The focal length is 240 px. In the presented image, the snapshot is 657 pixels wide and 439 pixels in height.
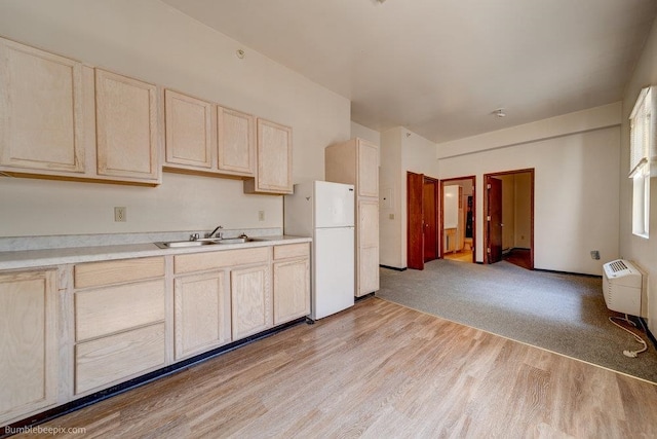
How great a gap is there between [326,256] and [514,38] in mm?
2989

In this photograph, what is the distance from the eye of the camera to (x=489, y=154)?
5.43 metres

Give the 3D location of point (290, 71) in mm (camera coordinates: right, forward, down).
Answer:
(-492, 3076, -1889)

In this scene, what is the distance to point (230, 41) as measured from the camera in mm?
2553

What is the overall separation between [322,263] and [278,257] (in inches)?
21.8

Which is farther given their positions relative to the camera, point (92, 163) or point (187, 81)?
point (187, 81)

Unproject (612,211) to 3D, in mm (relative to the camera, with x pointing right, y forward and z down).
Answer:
(4803, 4074, -139)

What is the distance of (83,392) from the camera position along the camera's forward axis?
4.74ft

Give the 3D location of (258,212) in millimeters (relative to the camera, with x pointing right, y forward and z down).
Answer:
(-816, 2793, -83)

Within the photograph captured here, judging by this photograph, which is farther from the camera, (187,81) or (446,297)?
(446,297)

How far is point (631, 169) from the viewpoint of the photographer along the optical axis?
9.28 feet

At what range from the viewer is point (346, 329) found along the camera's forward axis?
2.49 meters

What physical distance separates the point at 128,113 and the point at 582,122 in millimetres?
6344

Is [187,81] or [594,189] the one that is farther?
[594,189]

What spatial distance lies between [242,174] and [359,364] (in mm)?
1993

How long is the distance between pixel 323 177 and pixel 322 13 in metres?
1.80

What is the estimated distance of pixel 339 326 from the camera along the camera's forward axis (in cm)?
256

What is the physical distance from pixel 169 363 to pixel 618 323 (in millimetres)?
4278

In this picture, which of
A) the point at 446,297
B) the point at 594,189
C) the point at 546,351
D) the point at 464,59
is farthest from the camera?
the point at 594,189

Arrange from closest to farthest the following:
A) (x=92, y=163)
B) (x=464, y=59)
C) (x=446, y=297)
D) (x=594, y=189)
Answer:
1. (x=92, y=163)
2. (x=464, y=59)
3. (x=446, y=297)
4. (x=594, y=189)

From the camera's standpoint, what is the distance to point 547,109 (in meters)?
4.09

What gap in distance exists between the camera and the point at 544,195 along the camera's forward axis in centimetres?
474

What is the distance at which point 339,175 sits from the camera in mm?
3348
